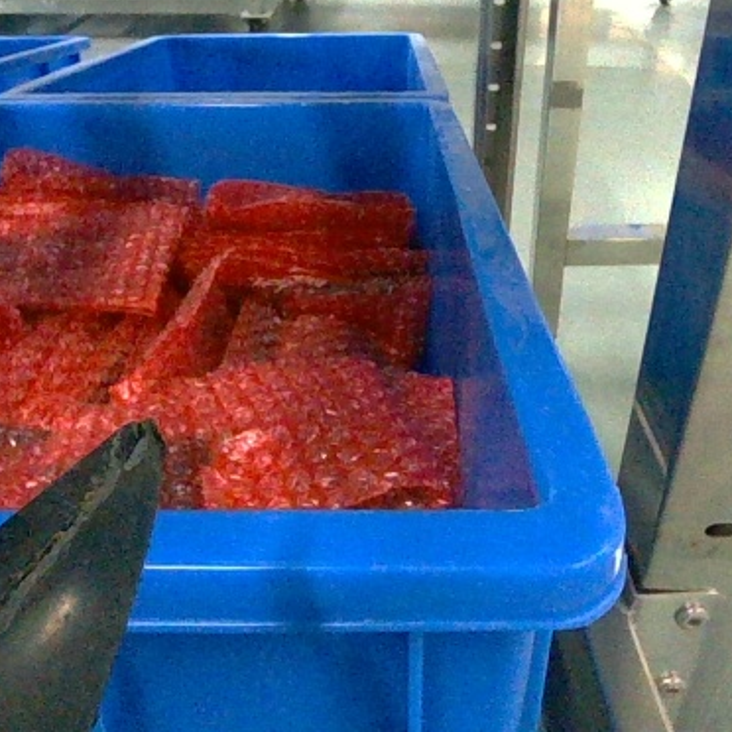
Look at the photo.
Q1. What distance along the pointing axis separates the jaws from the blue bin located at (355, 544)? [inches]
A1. 1.1 in

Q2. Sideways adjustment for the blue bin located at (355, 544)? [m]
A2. 0.019 m left

